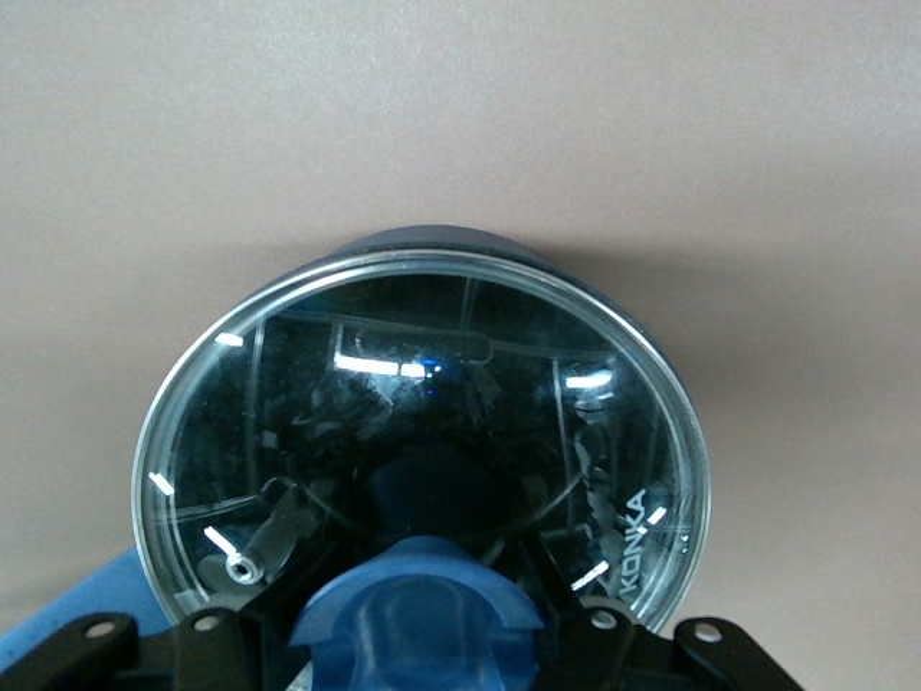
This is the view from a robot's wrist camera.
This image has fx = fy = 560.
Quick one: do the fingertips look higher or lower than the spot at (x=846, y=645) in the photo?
higher

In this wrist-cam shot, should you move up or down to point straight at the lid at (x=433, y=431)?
up

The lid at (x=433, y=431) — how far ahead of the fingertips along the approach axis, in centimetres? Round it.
3

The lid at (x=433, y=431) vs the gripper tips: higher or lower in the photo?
higher

